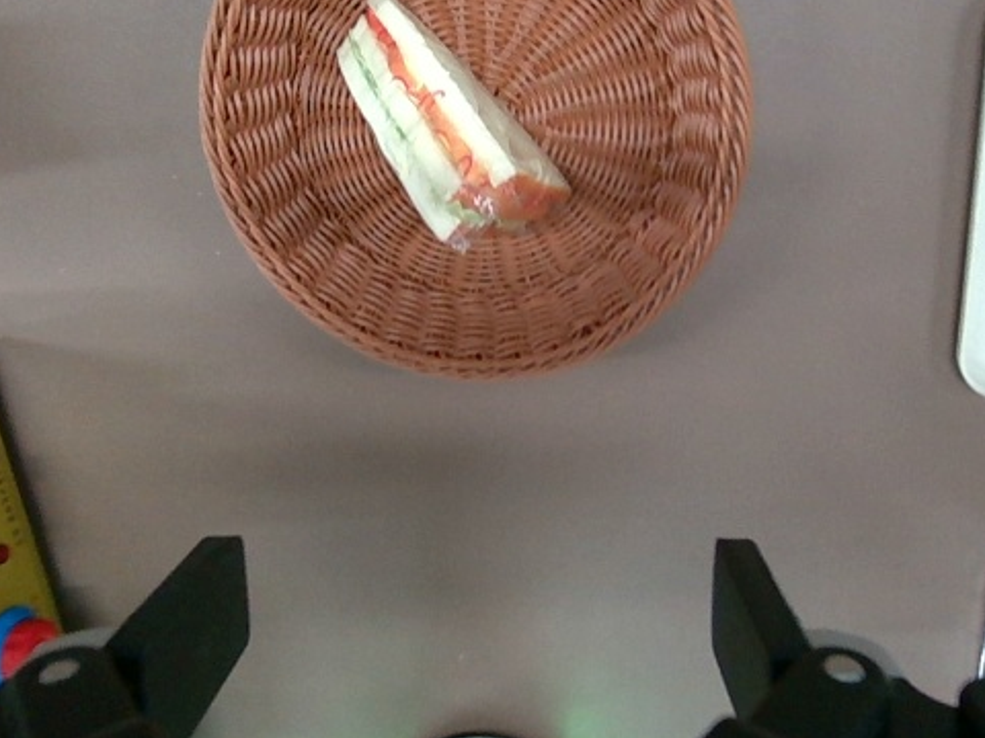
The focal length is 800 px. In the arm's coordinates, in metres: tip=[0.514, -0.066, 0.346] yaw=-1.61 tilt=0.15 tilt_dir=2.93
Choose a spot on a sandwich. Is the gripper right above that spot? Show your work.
Sandwich: pixel (479, 177)
Where the gripper would land: (534, 216)
Error right in the picture ≈ -0.022 m
Error up in the picture ≈ 0.039 m
Picture right, in the arm's axes = (cos(yaw), sin(yaw)) = (cos(-1.61), sin(-1.61)) = (-0.039, -0.999)
Picture up, in the arm's axes = (-sin(yaw), cos(yaw)) = (0.999, -0.039)
Move = error right * picture right + error up * picture up = -0.022 * (-0.039, -0.999) + 0.039 * (0.999, -0.039) = (0.040, 0.020) m
New position = tip + move = (0.514, -0.066) + (0.040, 0.020) = (0.554, -0.046) m
Length of the move = sqrt(0.040^2 + 0.020^2) = 0.045 m
Lined up (within 0.02 m)? 0.045 >= 0.02, so no
